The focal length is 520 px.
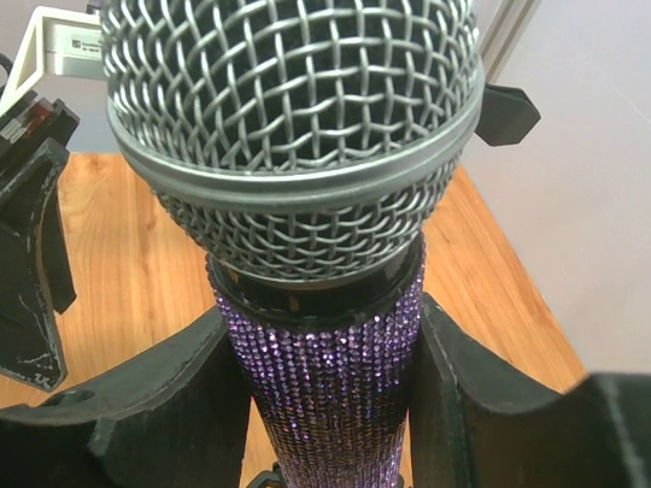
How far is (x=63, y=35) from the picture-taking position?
22.3 cm

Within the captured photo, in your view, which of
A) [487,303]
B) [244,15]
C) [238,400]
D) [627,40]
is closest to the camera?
[244,15]

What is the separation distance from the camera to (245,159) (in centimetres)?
6.1

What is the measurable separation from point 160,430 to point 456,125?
0.192ft

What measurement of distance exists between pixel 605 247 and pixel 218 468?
1.800 feet

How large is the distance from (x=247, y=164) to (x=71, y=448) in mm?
35

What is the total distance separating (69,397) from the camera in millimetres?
77

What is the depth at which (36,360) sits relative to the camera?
0.815 feet

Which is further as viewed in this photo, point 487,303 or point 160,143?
point 487,303

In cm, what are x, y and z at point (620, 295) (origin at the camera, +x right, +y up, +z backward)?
(31.1, -5.5, -53.1)

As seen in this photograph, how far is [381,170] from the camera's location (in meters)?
0.063

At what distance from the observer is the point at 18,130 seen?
22.6cm

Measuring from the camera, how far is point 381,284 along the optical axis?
88 mm

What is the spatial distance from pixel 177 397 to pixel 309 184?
0.042 meters

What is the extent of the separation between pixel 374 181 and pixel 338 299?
0.093 feet

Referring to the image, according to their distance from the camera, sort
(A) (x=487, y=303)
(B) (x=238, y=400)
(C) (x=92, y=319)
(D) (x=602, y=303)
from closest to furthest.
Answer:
(B) (x=238, y=400) < (C) (x=92, y=319) < (D) (x=602, y=303) < (A) (x=487, y=303)

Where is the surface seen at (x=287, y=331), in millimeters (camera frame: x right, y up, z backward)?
(-6, -15, -88)

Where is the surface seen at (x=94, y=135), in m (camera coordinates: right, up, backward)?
(-0.264, 0.124, -0.600)

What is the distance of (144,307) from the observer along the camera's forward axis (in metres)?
0.488

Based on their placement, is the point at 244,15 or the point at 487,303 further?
the point at 487,303

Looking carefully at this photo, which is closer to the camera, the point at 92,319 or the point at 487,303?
the point at 92,319

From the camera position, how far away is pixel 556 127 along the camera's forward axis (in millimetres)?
601

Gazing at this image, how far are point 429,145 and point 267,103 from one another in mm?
21
